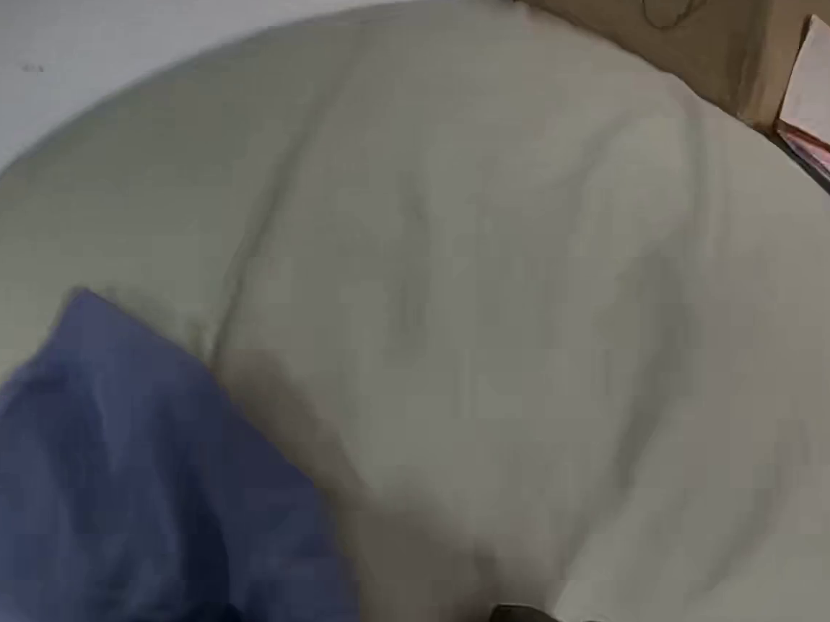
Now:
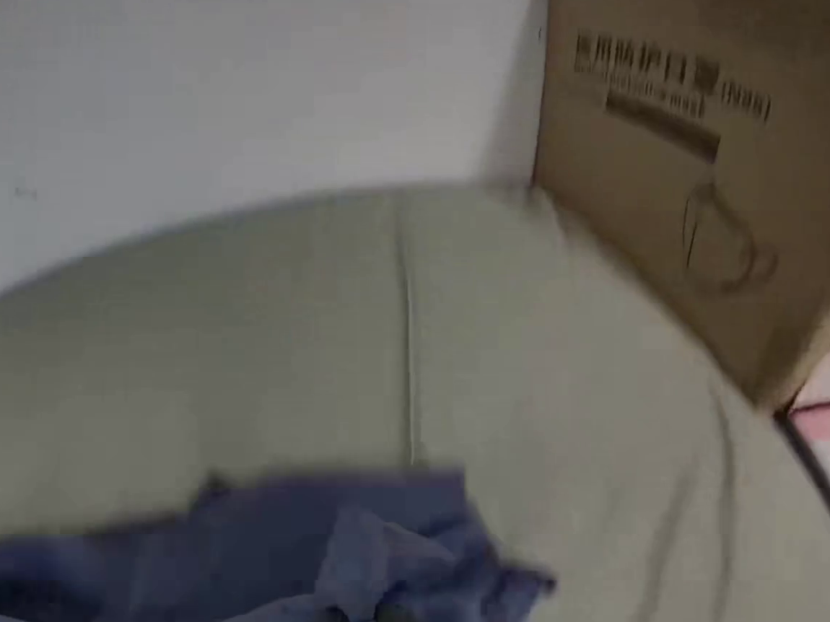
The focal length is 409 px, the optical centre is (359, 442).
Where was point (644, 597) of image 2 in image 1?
[577, 132]
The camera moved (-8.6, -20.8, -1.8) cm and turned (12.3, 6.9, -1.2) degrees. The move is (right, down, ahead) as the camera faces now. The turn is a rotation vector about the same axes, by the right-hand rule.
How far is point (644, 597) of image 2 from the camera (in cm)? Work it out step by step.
Match in image 1: (577, 132)
Lens distortion: too large to triangulate
Depth by eye ≈ 20.0 cm
